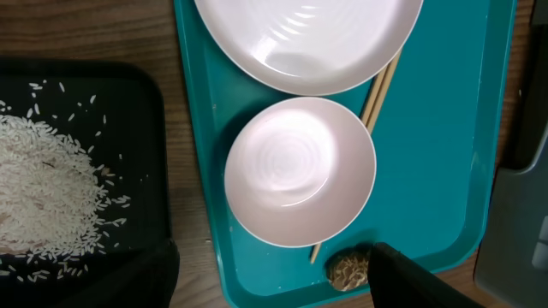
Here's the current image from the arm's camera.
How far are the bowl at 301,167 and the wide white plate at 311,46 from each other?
10.3 centimetres

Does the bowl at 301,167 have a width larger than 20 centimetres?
no

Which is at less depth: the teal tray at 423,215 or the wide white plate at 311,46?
the wide white plate

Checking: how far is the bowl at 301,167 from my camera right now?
25.0 centimetres

